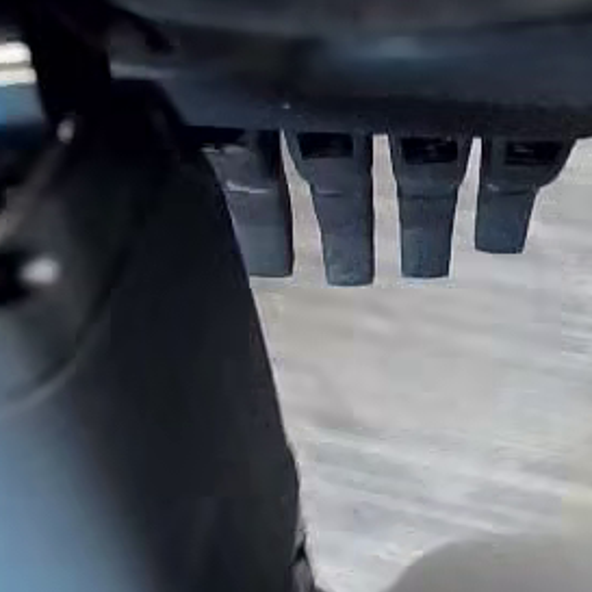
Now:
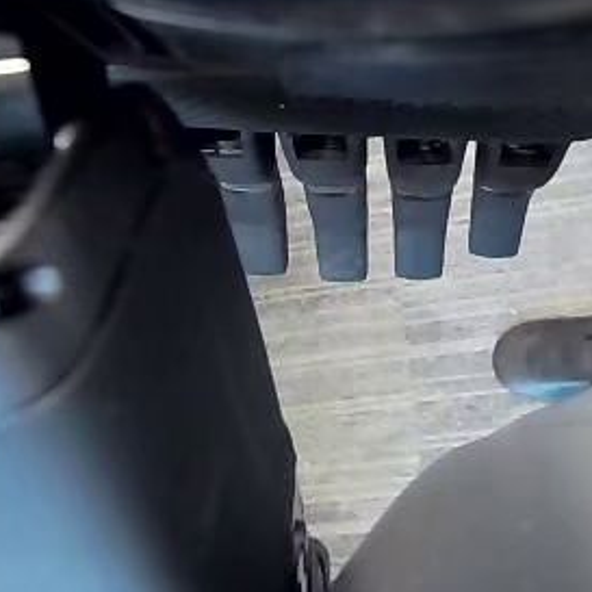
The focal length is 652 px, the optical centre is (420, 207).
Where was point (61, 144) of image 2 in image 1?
on the gripper
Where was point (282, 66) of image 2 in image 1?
on the gripper
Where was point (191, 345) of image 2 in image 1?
on the gripper
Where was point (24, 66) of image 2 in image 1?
on the gripper
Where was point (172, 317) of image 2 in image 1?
on the gripper
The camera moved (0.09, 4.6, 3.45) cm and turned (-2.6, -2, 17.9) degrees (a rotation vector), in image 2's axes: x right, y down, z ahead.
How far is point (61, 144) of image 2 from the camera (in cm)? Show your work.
Match in image 1: it moves with the camera, so can't triangulate
Estimated depth ≈ 4.7 cm
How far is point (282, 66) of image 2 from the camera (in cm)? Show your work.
Match in image 1: it moves with the camera, so can't triangulate
Estimated depth ≈ 6.3 cm
